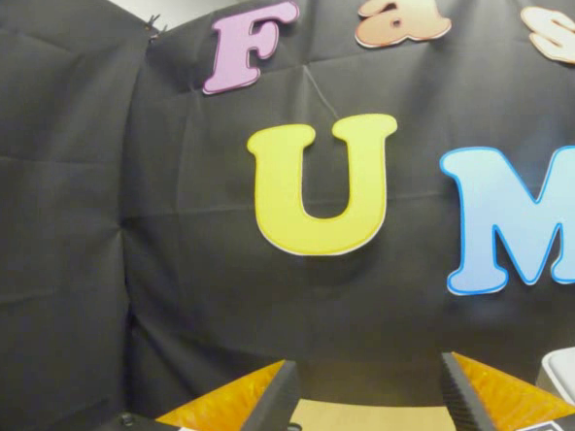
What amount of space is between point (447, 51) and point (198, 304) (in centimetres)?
86.0

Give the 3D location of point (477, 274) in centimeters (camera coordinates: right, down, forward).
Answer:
(31.4, 11.4, 44.3)

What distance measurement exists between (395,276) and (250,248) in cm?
31.2

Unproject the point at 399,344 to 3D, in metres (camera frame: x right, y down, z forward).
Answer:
(0.200, 0.278, 0.512)

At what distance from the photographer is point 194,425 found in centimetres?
7.7

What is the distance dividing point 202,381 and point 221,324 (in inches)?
9.89

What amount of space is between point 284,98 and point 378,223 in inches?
14.76

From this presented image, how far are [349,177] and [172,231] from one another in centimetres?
47.7

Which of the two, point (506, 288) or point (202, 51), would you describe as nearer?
point (506, 288)

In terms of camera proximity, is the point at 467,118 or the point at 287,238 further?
the point at 287,238

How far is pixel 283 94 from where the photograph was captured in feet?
2.131

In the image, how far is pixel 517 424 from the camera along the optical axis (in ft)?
0.176

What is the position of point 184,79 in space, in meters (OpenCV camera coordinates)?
(-0.324, -0.438, 0.792)

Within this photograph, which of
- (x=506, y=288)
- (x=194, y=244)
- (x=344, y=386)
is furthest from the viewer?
(x=194, y=244)

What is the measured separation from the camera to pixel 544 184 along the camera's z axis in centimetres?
39.2

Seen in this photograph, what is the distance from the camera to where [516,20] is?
0.422 metres

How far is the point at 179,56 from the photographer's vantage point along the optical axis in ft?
2.663

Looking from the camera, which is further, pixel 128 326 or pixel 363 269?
pixel 128 326

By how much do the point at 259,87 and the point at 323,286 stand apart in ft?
1.710

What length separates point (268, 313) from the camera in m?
0.641

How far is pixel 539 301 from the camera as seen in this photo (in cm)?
38.9

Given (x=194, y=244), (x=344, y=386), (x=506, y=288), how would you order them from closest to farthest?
(x=506, y=288)
(x=344, y=386)
(x=194, y=244)

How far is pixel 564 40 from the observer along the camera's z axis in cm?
38.0
